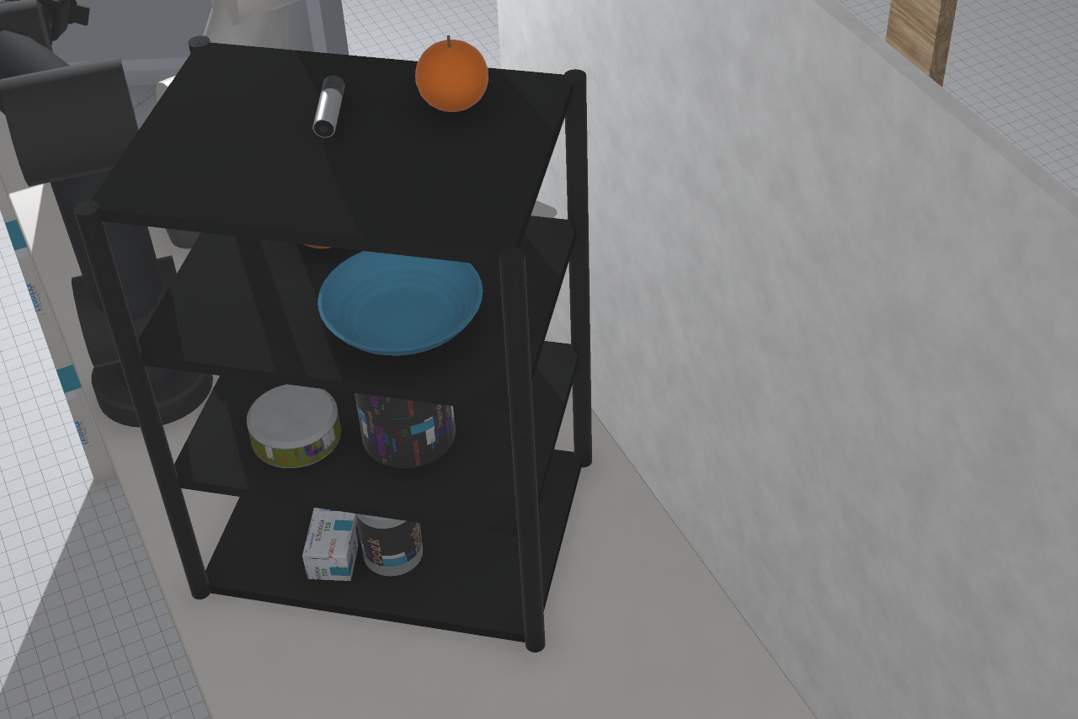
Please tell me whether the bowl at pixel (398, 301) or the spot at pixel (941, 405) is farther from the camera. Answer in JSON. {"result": "spot at pixel (941, 405)"}
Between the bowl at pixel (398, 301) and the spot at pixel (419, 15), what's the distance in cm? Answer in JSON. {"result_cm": 287}
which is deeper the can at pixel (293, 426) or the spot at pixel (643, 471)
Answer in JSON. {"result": "spot at pixel (643, 471)"}
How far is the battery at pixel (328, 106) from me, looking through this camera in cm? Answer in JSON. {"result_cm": 127}
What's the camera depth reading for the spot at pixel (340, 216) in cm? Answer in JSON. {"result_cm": 120}
